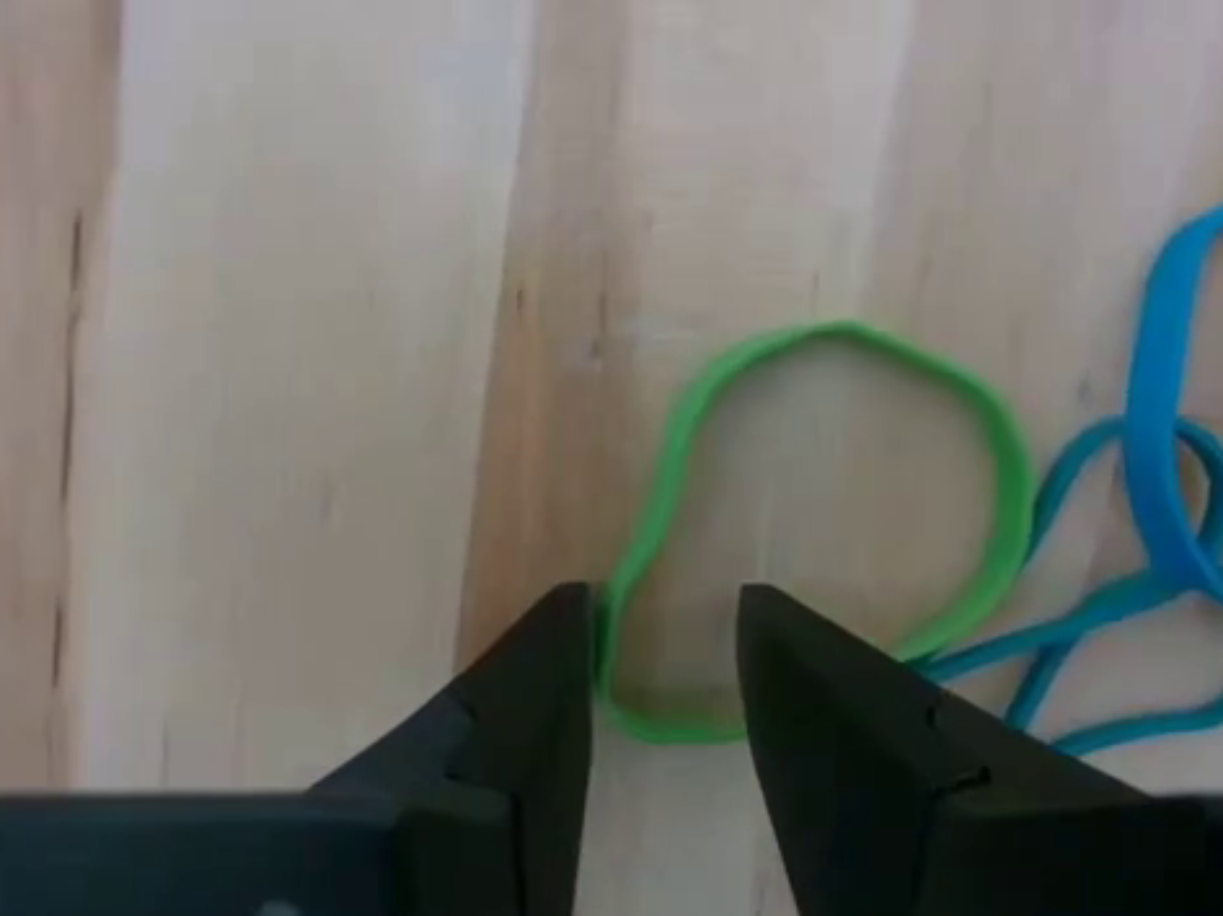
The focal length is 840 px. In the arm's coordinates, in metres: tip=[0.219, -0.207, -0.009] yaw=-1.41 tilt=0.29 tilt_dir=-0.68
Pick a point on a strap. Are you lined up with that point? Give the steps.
Strap: pixel (950, 624)
Going straight down, the gripper lands at: (668, 619)
Error right in the image ≈ 0.027 m
Error up in the image ≈ 0.005 m
Image right, in the arm's axes = (cos(yaw), sin(yaw)) = (cos(-1.41), sin(-1.41)) = (0.160, -0.987)
Image up, in the arm's axes = (-sin(yaw), cos(yaw)) = (0.987, 0.160)
Move = error right × image right + error up × image up = 0.027 × (0.160, -0.987) + 0.005 × (0.987, 0.160) = (0.009, -0.026) m
New position = tip + move = (0.219, -0.207) + (0.009, -0.026) = (0.228, -0.233) m
Distance to move = √(0.009² + (-0.026)²) = 0.028 m
Lined up (within 0.02 m)? 0.028 ≥ 0.02, so no
